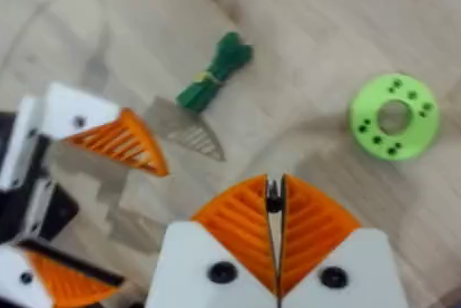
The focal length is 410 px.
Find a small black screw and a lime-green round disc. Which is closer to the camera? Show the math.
Small black screw: at (223, 270), depth ≈ 13.8 cm
Lime-green round disc: at (395, 86), depth ≈ 42.7 cm
Compare the depths: 13.8 < 42.7
Answer: small black screw
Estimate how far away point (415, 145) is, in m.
0.422
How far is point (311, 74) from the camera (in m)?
0.446
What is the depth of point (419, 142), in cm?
42.2
